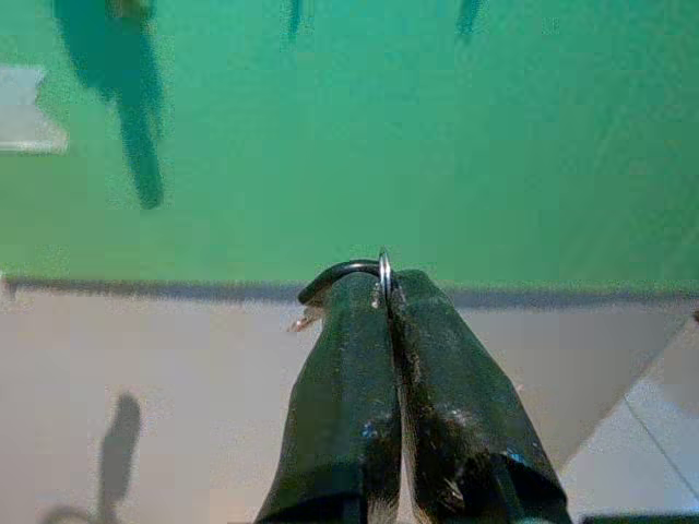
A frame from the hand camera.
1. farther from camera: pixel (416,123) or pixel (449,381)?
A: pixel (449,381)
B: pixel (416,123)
B: pixel (416,123)
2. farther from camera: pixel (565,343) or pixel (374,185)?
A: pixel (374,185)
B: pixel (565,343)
B: pixel (565,343)
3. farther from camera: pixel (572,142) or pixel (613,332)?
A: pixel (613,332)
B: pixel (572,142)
A: pixel (613,332)
